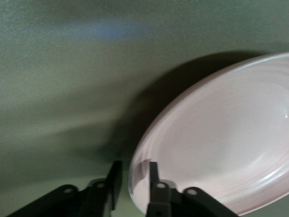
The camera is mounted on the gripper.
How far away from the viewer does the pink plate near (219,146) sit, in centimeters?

about 16.3 cm

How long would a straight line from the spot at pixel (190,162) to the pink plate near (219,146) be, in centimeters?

about 3.1 cm

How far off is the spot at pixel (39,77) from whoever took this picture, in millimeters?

about 106 mm

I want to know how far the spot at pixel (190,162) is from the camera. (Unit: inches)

about 6.6 in

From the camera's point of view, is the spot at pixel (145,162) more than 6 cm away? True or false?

true

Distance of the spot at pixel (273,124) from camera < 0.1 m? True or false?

false

